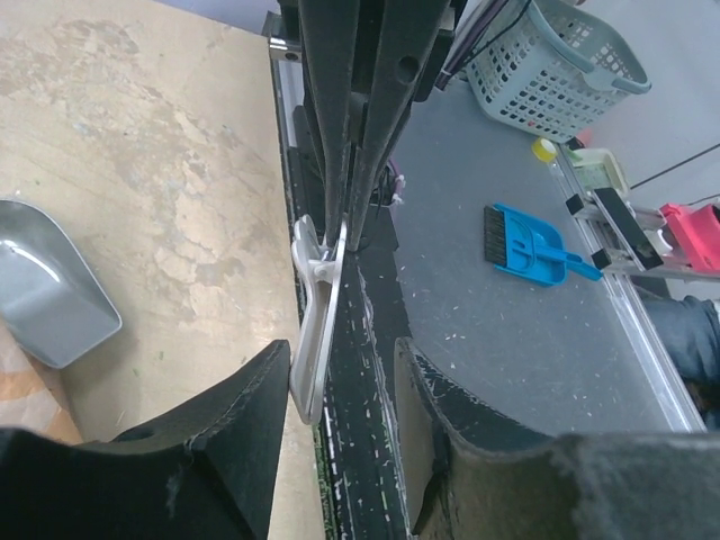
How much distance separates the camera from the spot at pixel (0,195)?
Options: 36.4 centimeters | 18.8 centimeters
36.4 centimeters
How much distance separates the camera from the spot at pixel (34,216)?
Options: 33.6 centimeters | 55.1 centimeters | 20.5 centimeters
33.6 centimeters
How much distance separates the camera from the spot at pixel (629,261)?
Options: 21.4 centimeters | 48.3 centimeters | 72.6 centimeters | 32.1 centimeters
72.6 centimeters
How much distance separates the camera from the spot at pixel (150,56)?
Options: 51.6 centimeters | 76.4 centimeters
51.6 centimeters
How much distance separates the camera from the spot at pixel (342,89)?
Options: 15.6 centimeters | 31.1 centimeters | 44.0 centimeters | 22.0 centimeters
15.6 centimeters
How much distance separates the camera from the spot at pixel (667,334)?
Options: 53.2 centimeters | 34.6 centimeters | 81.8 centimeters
81.8 centimeters
